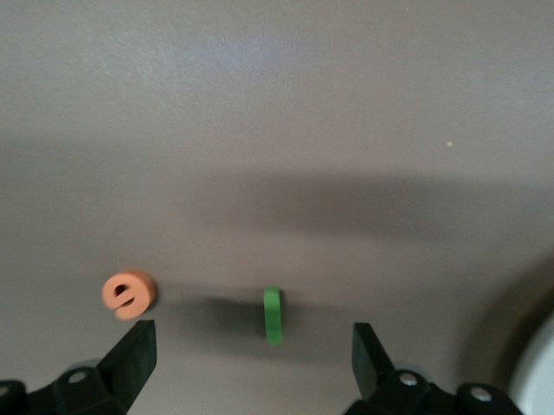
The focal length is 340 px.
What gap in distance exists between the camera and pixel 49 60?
0.161m

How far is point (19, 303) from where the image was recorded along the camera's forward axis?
0.190m

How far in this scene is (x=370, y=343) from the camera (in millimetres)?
127

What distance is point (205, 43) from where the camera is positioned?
0.516 ft

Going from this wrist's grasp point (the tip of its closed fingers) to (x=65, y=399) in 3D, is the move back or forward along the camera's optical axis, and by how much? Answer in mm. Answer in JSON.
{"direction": "back", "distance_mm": 69}

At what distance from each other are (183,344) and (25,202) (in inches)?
4.56

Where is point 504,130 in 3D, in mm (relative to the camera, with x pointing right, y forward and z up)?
(110, 163, 38)

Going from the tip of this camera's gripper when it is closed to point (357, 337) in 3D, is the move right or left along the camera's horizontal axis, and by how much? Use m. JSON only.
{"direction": "right", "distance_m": 0.043}

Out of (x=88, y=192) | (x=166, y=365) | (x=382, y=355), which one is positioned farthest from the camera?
(x=166, y=365)

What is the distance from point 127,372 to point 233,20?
0.155 meters

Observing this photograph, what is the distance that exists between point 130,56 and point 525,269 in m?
0.230

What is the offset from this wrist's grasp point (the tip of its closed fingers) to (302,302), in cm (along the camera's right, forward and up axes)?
(2.4, 2.2, 0.8)

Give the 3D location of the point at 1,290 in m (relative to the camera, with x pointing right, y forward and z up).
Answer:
(-0.158, 0.189, -0.047)

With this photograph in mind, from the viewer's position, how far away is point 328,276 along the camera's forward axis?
0.597 ft

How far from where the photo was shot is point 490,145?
16.5cm

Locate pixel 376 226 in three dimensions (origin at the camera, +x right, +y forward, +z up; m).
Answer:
(0.051, 0.175, -0.009)

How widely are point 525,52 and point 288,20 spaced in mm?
111

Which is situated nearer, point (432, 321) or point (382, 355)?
point (382, 355)

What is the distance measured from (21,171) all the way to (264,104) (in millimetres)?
132

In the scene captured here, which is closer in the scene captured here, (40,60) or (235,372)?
(40,60)

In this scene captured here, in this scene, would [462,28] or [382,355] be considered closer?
[382,355]

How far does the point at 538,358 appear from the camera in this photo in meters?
0.160

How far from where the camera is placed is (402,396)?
9.6 cm

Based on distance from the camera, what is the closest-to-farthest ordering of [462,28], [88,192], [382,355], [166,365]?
[382,355] < [462,28] < [88,192] < [166,365]

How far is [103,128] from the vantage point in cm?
16.7

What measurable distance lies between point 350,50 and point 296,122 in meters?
0.041

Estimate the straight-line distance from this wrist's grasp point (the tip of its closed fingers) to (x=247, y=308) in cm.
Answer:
2.5
